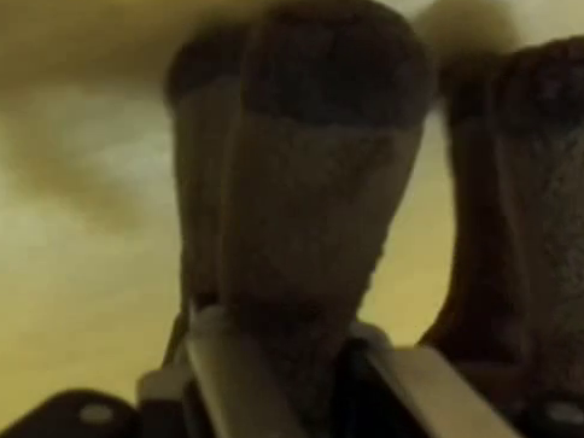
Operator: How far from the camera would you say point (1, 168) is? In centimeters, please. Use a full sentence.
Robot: Point (1, 168) is at a depth of 23.2 cm.
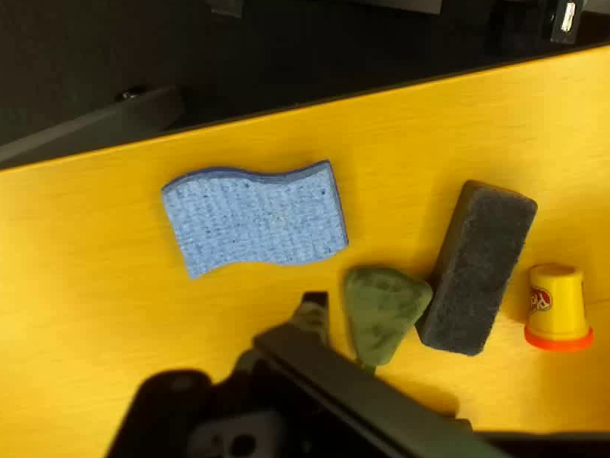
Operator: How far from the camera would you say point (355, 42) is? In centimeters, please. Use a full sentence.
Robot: Point (355, 42) is at a depth of 119.6 cm.
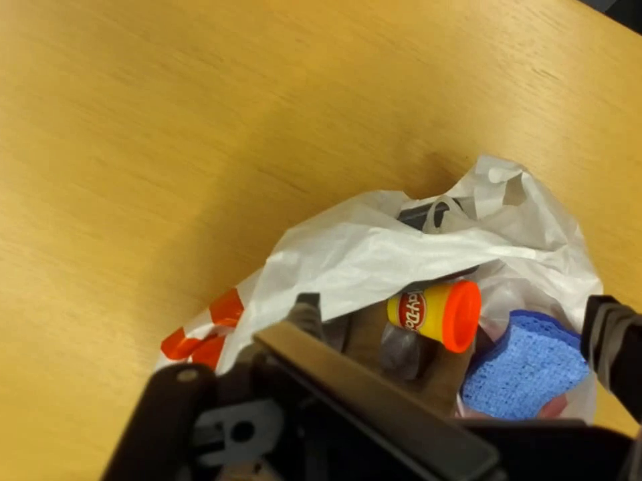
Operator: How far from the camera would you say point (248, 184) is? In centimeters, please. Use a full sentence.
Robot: Point (248, 184) is at a depth of 38.4 cm.
